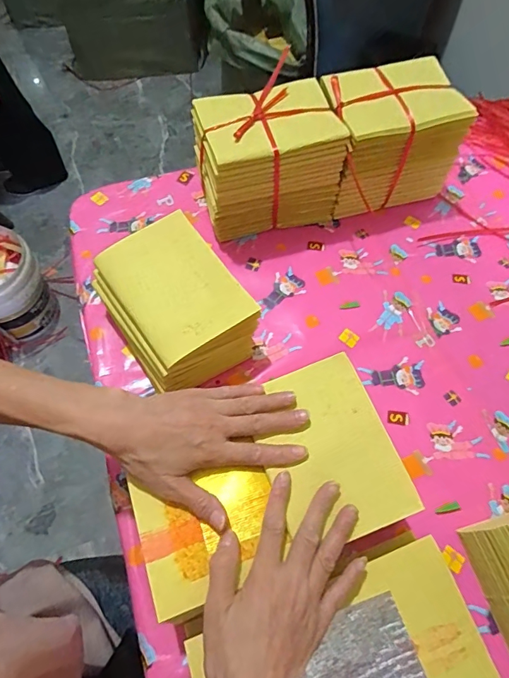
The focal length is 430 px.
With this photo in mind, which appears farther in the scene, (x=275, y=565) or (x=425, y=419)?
(x=425, y=419)

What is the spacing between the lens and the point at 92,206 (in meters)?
0.60

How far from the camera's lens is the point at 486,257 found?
57.7 cm

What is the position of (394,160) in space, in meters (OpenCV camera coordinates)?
(0.172, -0.221, 0.528)

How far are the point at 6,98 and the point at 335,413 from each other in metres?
1.62

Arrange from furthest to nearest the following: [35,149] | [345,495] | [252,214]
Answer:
1. [35,149]
2. [252,214]
3. [345,495]

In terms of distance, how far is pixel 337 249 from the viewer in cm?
57.4

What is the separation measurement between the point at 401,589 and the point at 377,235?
0.42m

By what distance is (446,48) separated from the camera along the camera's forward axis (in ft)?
3.56

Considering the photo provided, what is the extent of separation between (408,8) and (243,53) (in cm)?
41.2

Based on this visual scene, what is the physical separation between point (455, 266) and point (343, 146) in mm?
222

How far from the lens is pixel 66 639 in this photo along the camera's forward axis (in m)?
0.31

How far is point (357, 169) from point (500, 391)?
1.026ft

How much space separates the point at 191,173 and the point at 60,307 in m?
0.98

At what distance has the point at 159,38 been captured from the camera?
1744mm

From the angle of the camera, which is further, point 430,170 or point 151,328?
point 430,170

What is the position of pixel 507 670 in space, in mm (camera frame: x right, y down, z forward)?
(223, 292, 378)

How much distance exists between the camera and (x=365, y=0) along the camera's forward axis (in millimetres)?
994

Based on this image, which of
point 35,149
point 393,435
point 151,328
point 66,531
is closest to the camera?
point 151,328

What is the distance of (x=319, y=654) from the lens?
0.34 meters

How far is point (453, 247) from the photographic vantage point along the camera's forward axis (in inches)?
22.96

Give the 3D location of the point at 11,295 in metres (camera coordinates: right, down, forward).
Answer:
(-0.646, -0.117, 1.141)
